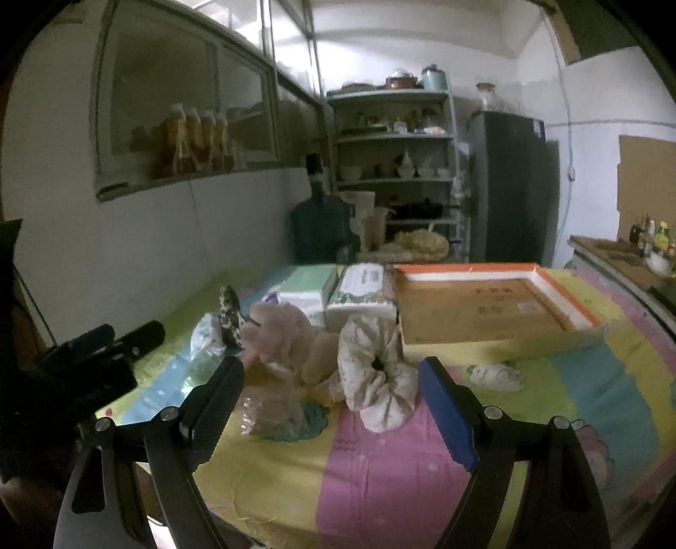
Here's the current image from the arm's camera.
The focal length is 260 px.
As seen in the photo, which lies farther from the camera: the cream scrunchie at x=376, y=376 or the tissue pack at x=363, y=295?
Probably the tissue pack.
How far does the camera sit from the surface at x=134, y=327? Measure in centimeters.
37.3cm, roughly.
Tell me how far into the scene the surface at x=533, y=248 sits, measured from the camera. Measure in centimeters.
The camera is 164.5cm from the surface at x=533, y=248.
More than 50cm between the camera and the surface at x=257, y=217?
Yes
